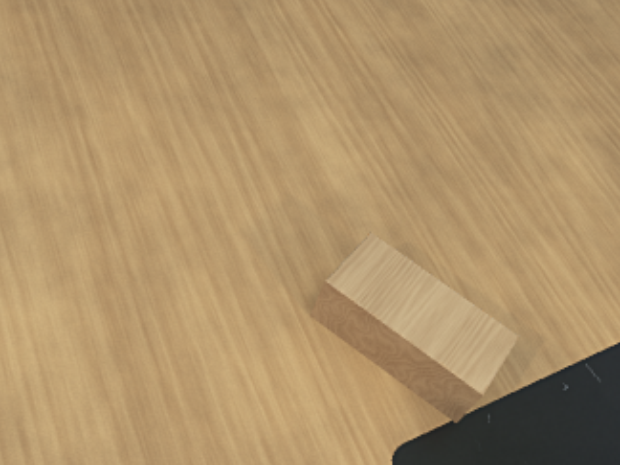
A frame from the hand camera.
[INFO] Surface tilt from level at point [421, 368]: 90°
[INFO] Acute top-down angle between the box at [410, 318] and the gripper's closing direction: 35°
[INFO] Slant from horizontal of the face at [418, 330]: 1°
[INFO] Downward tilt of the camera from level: 49°
